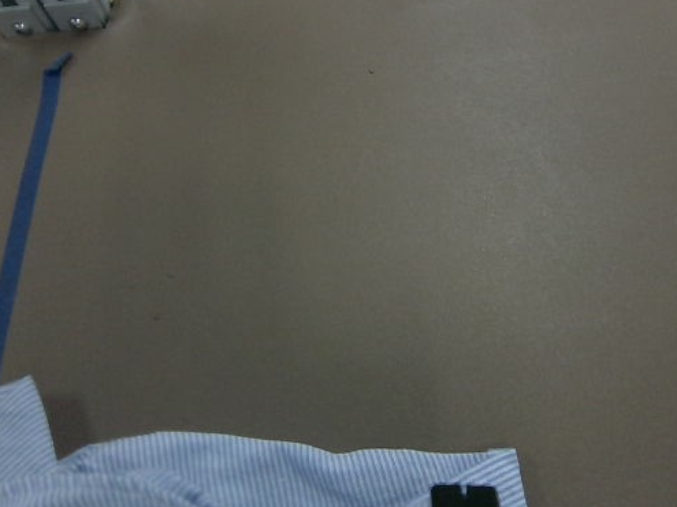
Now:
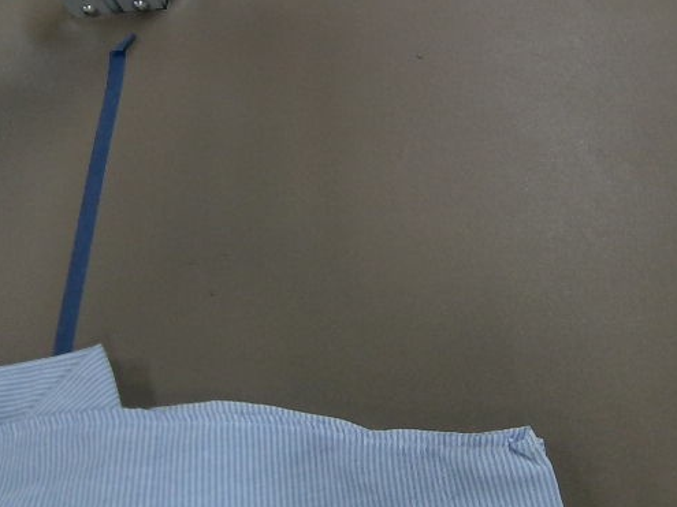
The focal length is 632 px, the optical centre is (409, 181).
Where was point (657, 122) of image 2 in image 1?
[607, 129]
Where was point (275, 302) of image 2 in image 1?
[226, 322]
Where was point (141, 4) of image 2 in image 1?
[79, 22]
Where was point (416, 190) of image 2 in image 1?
[372, 202]
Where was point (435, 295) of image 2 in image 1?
[396, 307]
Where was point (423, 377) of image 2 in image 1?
[387, 393]
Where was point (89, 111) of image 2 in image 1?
[20, 132]
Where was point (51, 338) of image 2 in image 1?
out of view
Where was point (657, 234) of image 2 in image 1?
[615, 236]
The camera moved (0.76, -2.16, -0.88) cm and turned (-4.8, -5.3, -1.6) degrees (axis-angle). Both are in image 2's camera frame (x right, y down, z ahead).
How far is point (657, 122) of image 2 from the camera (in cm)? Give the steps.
Same point in image 1: (607, 129)
Lens distortion: small
Without the rotation = (607, 129) rotated by (4.8, 5.3, 1.6) degrees = (678, 79)
Parallax in y = 79 - 122 = -43 px
Pixels from centre = 79 - 181 = -102 px
Depth = (focal length × move down - pixels from centre × move ahead) / parallax = (632 × (-2.16) - (-102) × (-0.88)) / (-43) = (-1365.12 - 89.76) / (-43) = -1454.88 / (-43) = 33.8 cm
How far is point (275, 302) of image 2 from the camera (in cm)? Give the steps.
Same point in image 1: (226, 322)
Lens distortion: small
Without the rotation = (226, 322) rotated by (4.8, 5.3, 1.6) degrees = (287, 261)
Parallax in y = 261 - 302 = -41 px
Pixels from centre = 261 - 181 = 80 px
Depth = (focal length × move down - pixels from centre × move ahead) / parallax = (632 × (-2.16) - 80 × (-0.88)) / (-41) = (-1365.12 - (-70.4)) / (-41) = -1294.72 / (-41) = 31.6 cm
